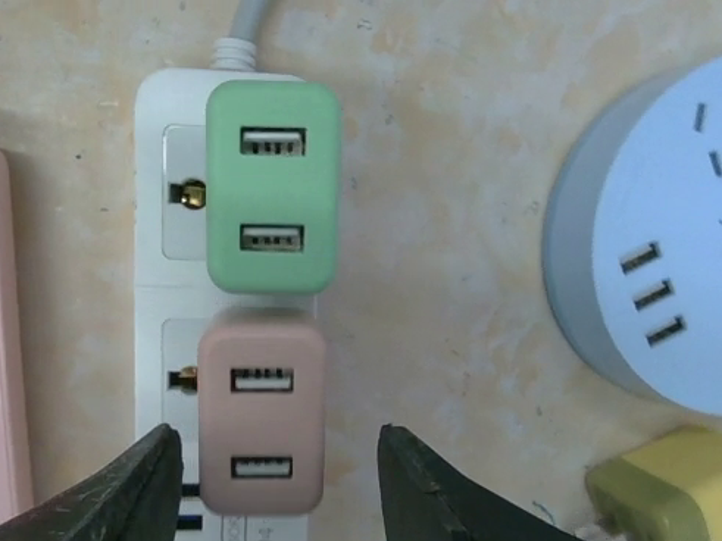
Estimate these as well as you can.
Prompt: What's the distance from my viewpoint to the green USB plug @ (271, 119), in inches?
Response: 4.6 inches

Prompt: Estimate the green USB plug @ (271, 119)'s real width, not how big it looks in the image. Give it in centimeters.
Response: 2.5 centimeters

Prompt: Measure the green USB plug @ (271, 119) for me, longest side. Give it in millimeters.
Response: 39 millimeters

